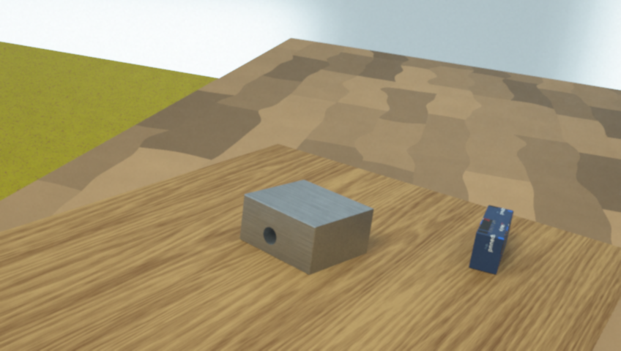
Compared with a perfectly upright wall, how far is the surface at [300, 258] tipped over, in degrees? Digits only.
0
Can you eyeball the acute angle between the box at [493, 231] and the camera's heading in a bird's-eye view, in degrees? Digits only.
18
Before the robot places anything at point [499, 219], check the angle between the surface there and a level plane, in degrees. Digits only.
0
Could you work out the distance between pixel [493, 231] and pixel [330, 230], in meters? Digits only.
0.11
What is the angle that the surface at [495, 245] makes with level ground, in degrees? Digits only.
90
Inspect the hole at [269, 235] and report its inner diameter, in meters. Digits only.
0.01
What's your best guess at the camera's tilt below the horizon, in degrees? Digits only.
19
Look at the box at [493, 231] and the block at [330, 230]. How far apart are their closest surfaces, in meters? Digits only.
0.07
